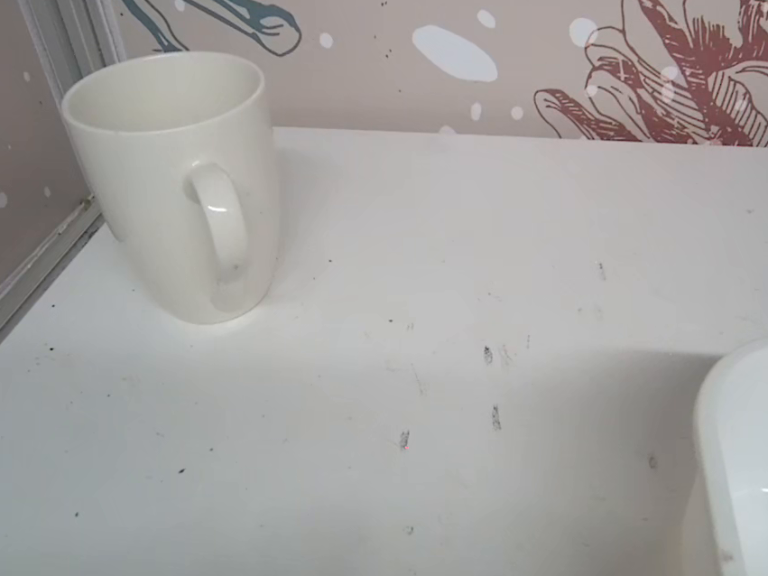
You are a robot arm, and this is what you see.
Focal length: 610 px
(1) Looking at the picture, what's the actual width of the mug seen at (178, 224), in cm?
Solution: 7.4 cm wide.
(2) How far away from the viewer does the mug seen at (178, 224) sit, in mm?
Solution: Looks like 249 mm.
